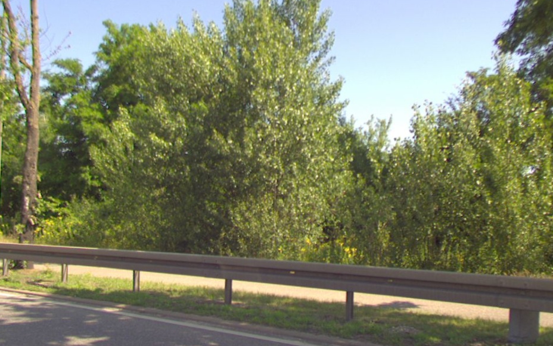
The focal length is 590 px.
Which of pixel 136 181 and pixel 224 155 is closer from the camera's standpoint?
pixel 224 155

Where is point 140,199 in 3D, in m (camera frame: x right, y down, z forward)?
(-4.78, 0.91, 20.63)

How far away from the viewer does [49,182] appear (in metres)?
30.8

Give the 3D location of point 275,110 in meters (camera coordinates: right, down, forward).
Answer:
(-0.04, -1.45, 14.41)

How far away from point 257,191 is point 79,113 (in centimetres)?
1448

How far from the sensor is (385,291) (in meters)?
6.50

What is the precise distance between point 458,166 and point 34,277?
937cm

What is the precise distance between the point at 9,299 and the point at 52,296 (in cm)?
67

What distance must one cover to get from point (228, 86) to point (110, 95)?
12.8 metres

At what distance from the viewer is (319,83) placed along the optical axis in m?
16.5

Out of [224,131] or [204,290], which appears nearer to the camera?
[204,290]

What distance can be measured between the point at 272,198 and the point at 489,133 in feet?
21.2

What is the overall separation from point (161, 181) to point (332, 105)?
532 centimetres

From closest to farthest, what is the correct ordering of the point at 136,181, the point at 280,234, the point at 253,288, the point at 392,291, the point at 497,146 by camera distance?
the point at 392,291 → the point at 253,288 → the point at 497,146 → the point at 280,234 → the point at 136,181

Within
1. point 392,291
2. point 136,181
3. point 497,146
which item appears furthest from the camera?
point 136,181

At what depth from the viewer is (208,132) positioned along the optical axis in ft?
55.1

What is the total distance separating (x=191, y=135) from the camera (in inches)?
626

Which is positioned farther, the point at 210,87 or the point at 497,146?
the point at 210,87

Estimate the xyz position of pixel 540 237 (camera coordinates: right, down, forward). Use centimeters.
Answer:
(547, 132, 1262)

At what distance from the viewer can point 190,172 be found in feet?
51.0

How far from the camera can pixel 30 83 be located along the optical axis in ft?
43.0

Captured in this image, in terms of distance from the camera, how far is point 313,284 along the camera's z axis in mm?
7066

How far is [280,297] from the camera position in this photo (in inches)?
371
